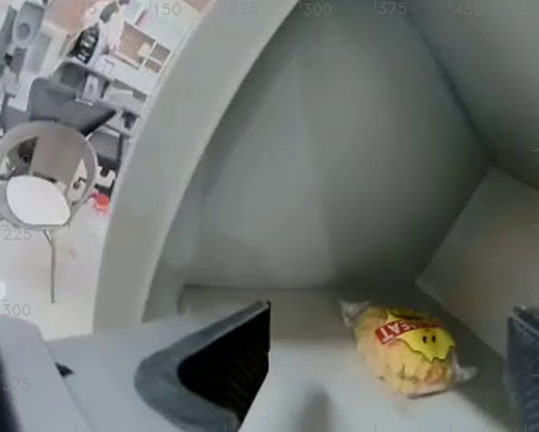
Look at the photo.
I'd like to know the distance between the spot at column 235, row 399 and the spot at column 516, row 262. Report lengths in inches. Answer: approximately 14.7 inches
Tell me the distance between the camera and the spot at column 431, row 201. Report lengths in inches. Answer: approximately 10.5 inches
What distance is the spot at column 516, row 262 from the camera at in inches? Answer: approximately 9.4 inches
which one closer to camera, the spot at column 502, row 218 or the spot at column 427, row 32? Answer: the spot at column 427, row 32
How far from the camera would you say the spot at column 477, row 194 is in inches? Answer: approximately 11.8 inches
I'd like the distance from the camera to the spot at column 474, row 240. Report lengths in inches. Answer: approximately 11.6 inches
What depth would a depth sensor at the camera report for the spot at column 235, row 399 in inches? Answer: approximately 3.0 inches
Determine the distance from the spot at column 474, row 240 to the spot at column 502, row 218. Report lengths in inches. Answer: approximately 2.1 inches
